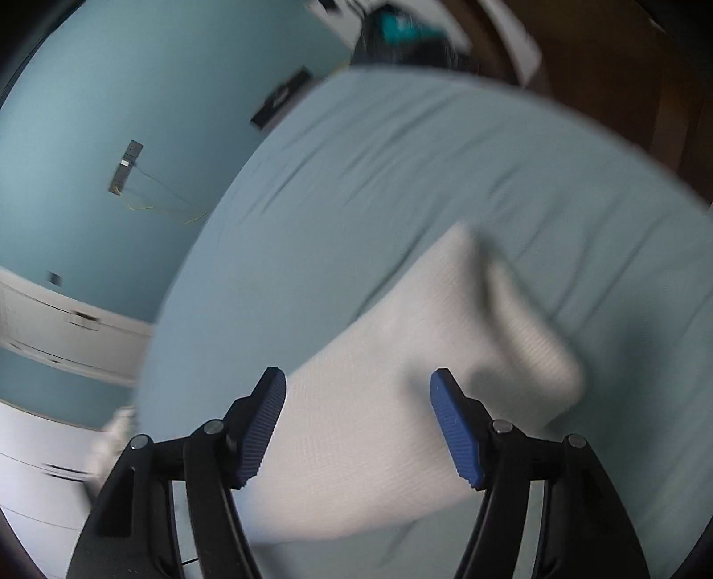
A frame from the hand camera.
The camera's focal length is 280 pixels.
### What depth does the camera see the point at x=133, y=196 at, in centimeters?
109.1

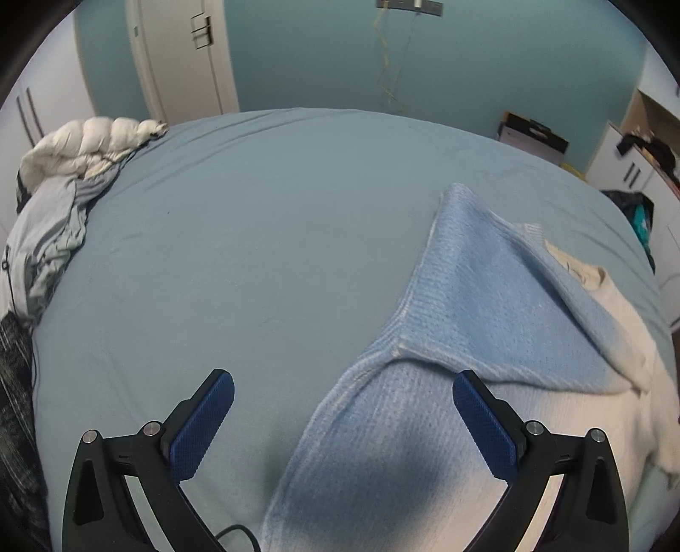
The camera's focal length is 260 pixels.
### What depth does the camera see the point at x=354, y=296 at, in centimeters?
30.9

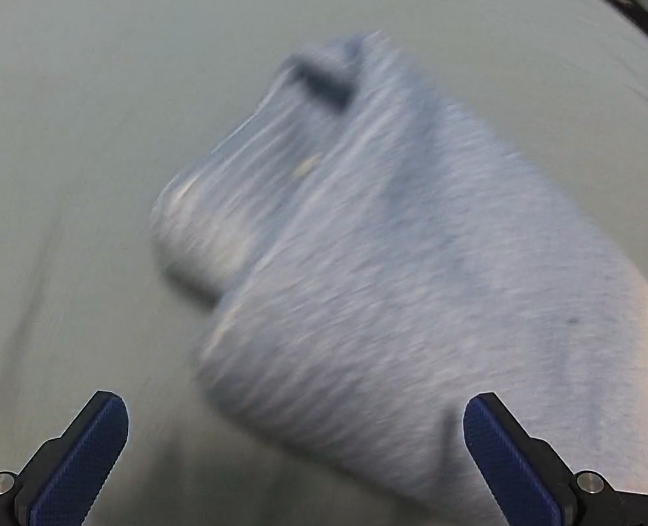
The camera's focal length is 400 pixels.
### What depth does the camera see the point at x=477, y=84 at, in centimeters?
28.8

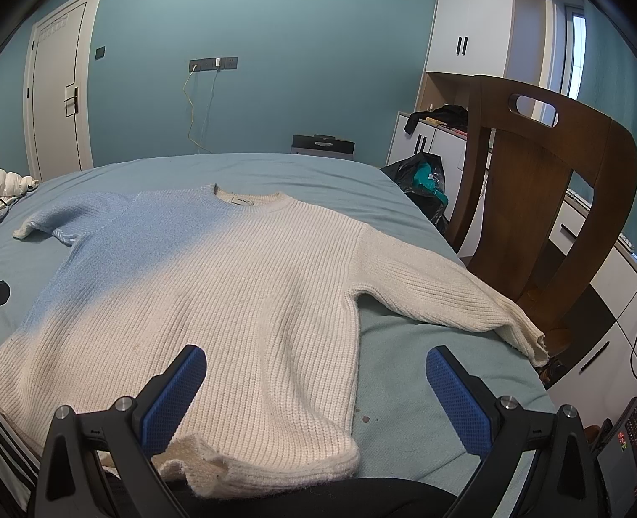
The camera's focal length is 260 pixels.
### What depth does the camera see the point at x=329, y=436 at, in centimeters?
18.4

